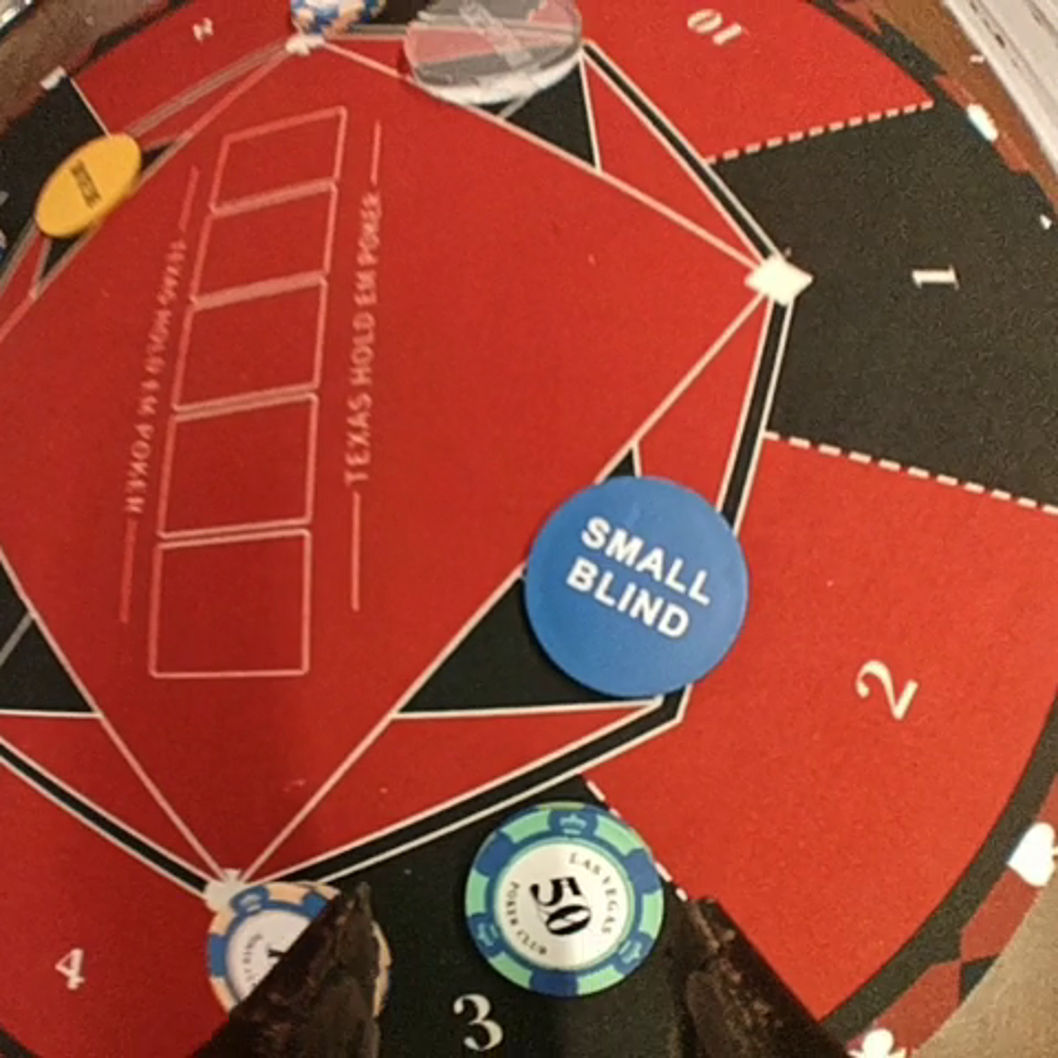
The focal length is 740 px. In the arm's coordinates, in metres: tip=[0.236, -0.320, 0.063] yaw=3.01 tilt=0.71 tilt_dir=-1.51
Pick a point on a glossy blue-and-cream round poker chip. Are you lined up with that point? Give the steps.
Glossy blue-and-cream round poker chip: pixel (565, 893)
Where the gripper would land if lowered vertically: (562, 879)
Gap right in the image: about 0.001 m
Gap up in the image: about -0.003 m
Image right, in the arm's axes = (cos(yaw), sin(yaw)) = (cos(3.01), sin(3.01)) = (-0.991, 0.131)
Image up, in the arm's axes = (-sin(yaw), cos(yaw)) = (-0.131, -0.991)
Move = gap right * image right + gap up * image up = 0.001 * (-0.991, 0.131) + (-0.003) * (-0.131, -0.991) = (-0.001, 0.003) m
Goal = tip + move = (0.236, -0.320) + (-0.001, 0.003) = (0.235, -0.317) m
Distance to move = sqrt((-0.001)^2 + 0.003^2) = 0.003 m
Lined up (within 0.02 m)? 0.003 < 0.02, so yes
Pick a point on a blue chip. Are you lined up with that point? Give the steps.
Blue chip: pixel (638, 571)
Where the gripper would land if lowered vertically: (562, 879)
Gap right in the image: about 0.017 m
Gap up in the image: about 0.065 m
Image right, in the arm's axes = (cos(yaw), sin(yaw)) = (cos(3.01), sin(3.01)) = (-0.991, 0.131)
Image up, in the arm's axes = (-sin(yaw), cos(yaw)) = (-0.131, -0.991)
Move = gap right * image right + gap up * image up = 0.017 * (-0.991, 0.131) + 0.065 * (-0.131, -0.991) = (-0.025, -0.062) m
Goal = tip + move = (0.236, -0.320) + (-0.025, -0.062) = (0.211, -0.382) m
Distance to move = sqrt((-0.025)^2 + (-0.062)^2) = 0.067 m
Lined up (within 0.02 m)? 0.067 >= 0.02, so no
